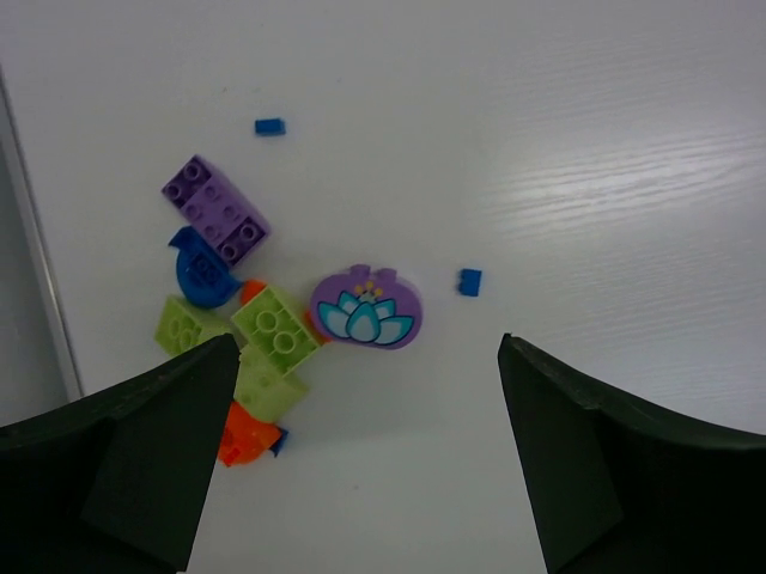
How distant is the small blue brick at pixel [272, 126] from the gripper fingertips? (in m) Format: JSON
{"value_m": 0.180}
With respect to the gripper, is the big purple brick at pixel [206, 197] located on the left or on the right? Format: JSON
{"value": "left"}
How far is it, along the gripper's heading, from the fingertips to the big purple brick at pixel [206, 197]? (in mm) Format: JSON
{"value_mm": 131}
